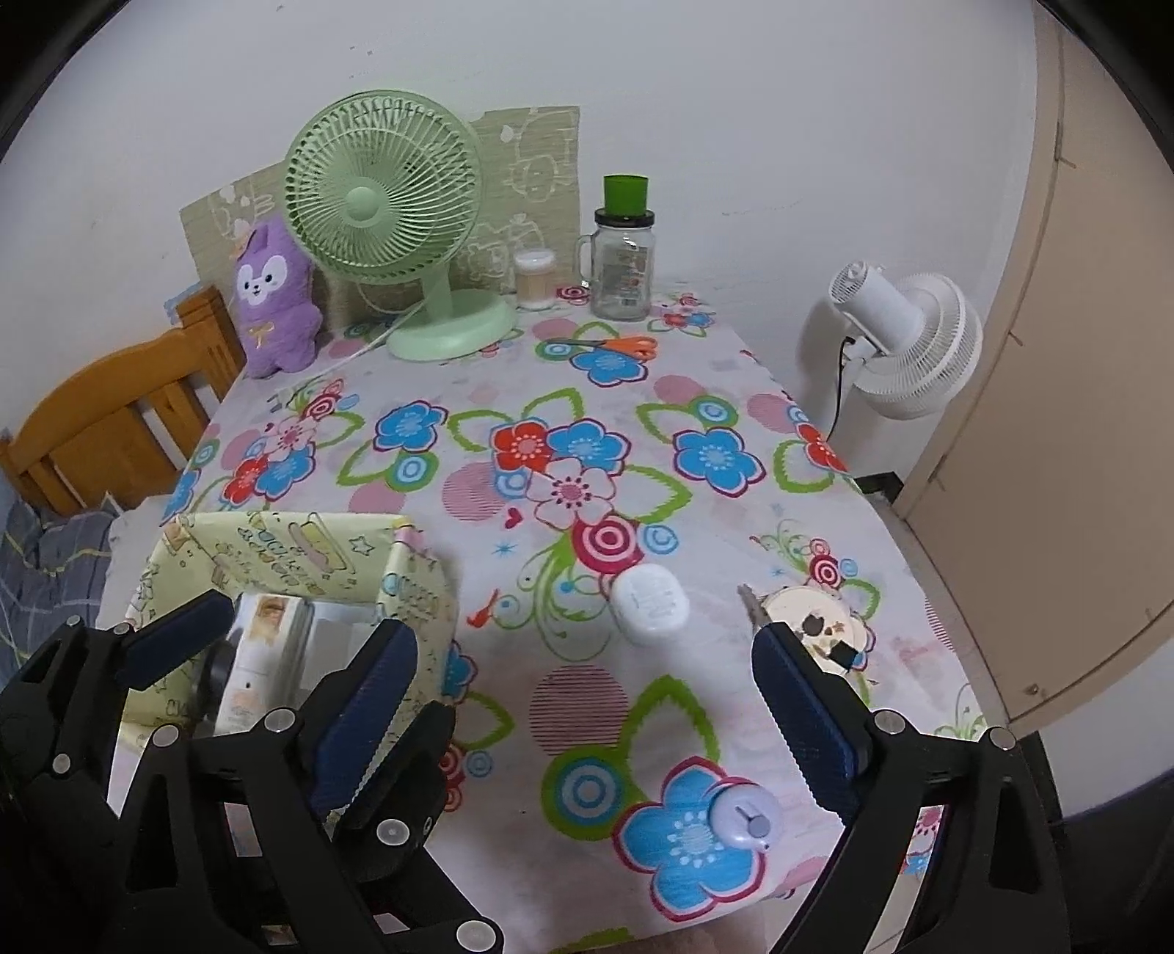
Question: Estimate the offset from the camera to the round cartoon tag in metres, expressed along x right, y down, z forward.
Answer: (0.154, 0.081, 0.263)

Question: xyz of the purple plush relative to the camera, in metres, axes x right, y down, z forward.
Answer: (-0.396, -0.260, 0.441)

Question: Relative to the camera, what is the 3D location of the small lilac round gadget? Give three values in metres along the axes x right, y down, z forward.
Answer: (0.087, 0.169, 0.186)

